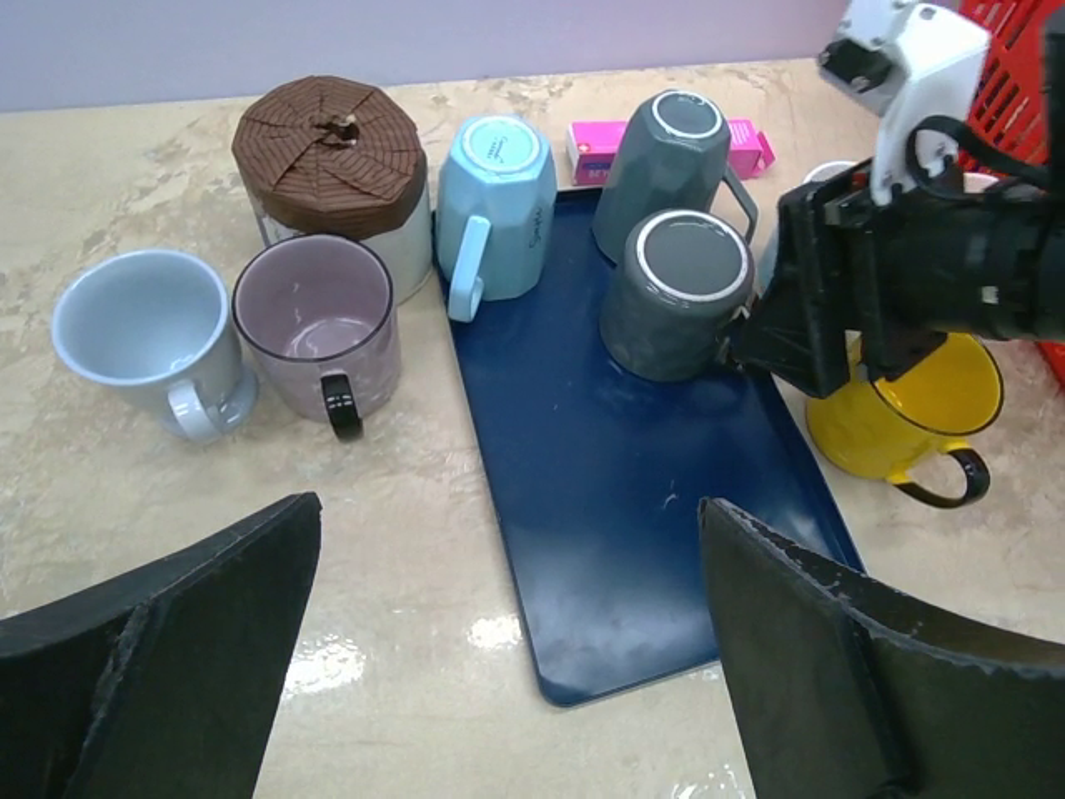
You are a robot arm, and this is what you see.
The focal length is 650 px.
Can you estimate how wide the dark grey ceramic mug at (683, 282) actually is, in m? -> roughly 0.076 metres
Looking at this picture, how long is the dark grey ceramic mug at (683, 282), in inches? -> around 4.5 inches
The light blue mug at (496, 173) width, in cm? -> Something like 7.6 centimetres.
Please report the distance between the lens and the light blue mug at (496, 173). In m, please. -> Approximately 0.387 metres.
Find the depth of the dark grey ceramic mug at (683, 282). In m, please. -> Around 0.394 metres.
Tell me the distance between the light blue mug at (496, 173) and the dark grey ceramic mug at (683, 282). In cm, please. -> It's about 13.0 centimetres.
